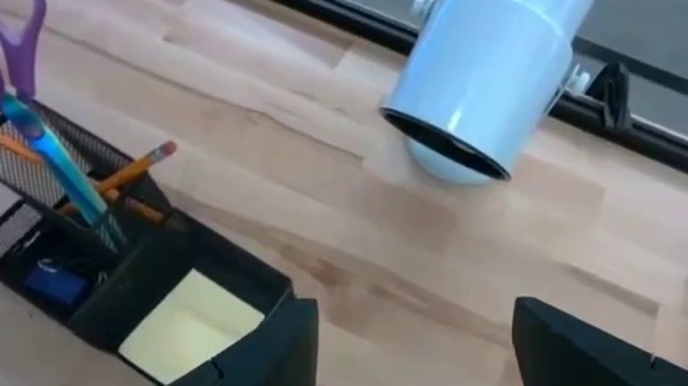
When the gripper slides sideways to push the white cylinder at column 491, row 67, which side of the gripper leads, left or right, from the camera's view?
=> Right.
To slide the white cylinder at column 491, row 67 to the nearest side edge of the photo, which way should it move, right or left?
=> Right.
